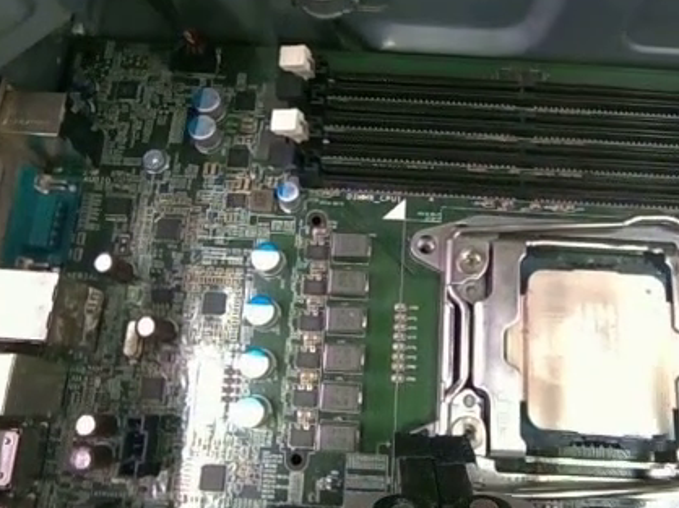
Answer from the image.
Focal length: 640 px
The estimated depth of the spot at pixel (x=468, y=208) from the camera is 19.1 cm.
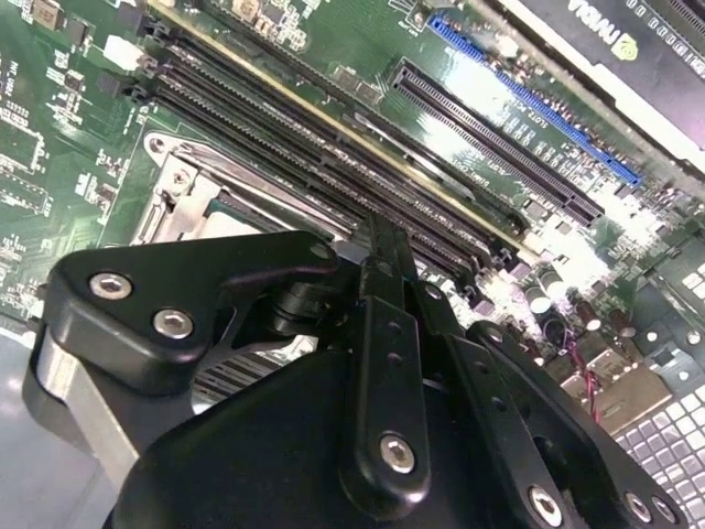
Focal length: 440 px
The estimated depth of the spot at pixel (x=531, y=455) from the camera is 7.3 cm.
